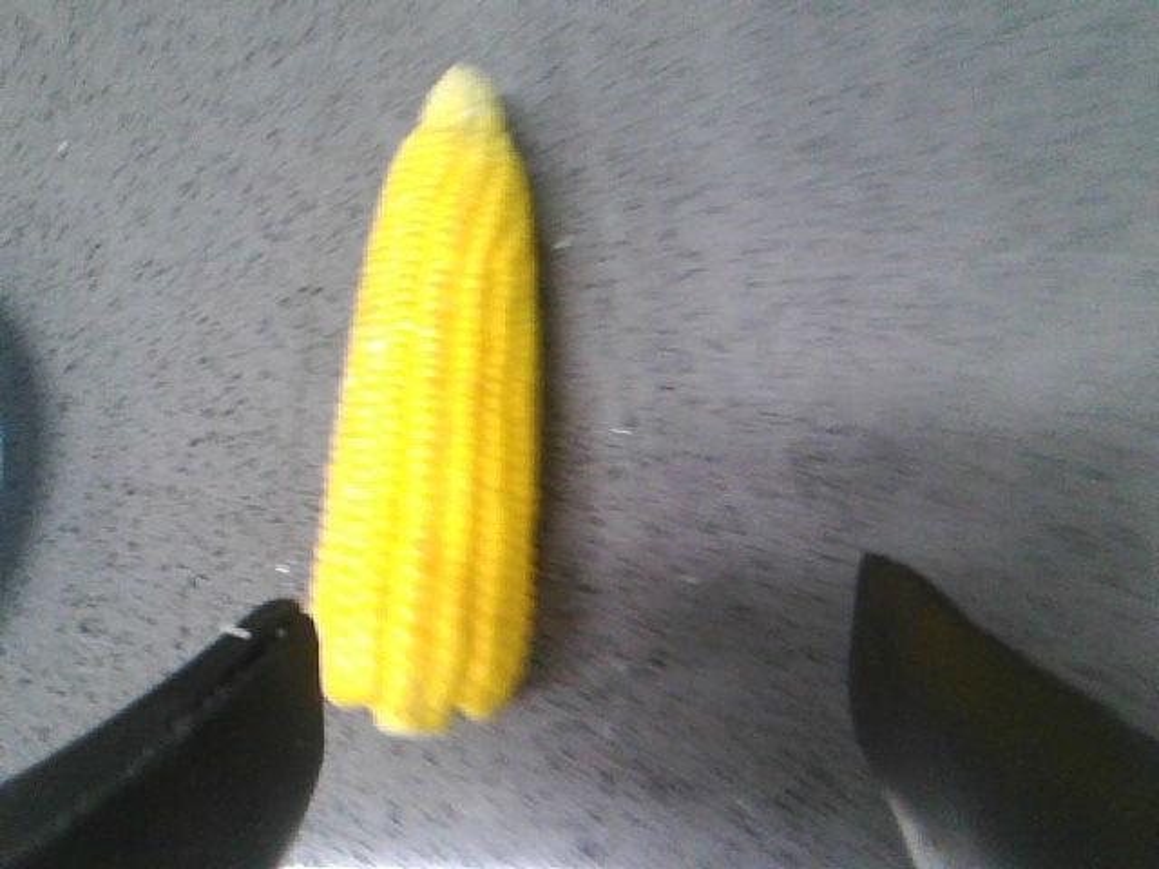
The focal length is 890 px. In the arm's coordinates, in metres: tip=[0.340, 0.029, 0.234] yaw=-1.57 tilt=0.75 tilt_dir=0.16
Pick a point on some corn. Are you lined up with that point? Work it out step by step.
Corn: pixel (424, 560)
Where the gripper would land if lowered straight down: (666, 712)
Error right in the image ≈ -0.048 m
Error up in the image ≈ 0.031 m
Image right, in the arm's axes = (cos(yaw), sin(yaw)) = (cos(-1.57), sin(-1.57)) = (0.001, -1.000)
Image up, in the arm's axes = (-sin(yaw), cos(yaw)) = (1.000, 0.001)
Move = error right · image right + error up · image up = -0.048 · (0.001, -1.000) + 0.031 · (1.000, 0.001) = (0.031, 0.048) m
New position = tip + move = (0.340, 0.029) + (0.031, 0.048) = (0.371, 0.077) m
Length of the move = √(0.031² + 0.048²) = 0.057 m
Lined up (within 0.02 m)? 0.057 ≥ 0.02, so no
